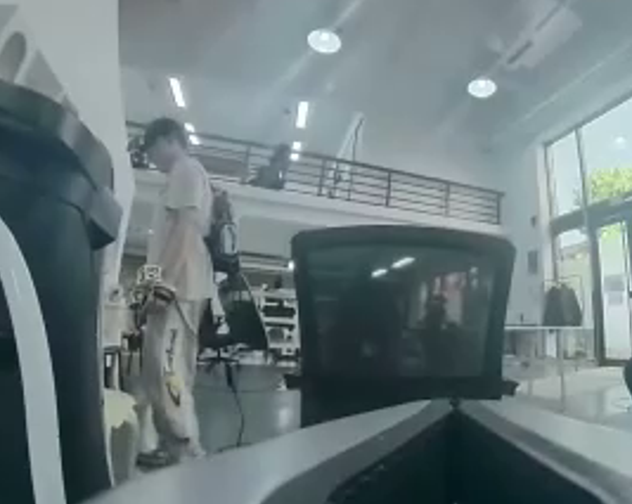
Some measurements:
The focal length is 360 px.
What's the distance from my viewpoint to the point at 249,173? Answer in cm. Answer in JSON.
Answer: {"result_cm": 636.6}
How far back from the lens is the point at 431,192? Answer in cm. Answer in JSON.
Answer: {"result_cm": 642.4}
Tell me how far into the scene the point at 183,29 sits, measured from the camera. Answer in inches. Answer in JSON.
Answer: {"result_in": 220.7}
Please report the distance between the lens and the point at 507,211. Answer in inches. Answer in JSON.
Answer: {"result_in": 254.2}
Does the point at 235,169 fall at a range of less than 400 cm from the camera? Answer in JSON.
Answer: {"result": false}
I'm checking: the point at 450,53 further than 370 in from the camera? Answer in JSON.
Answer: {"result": false}
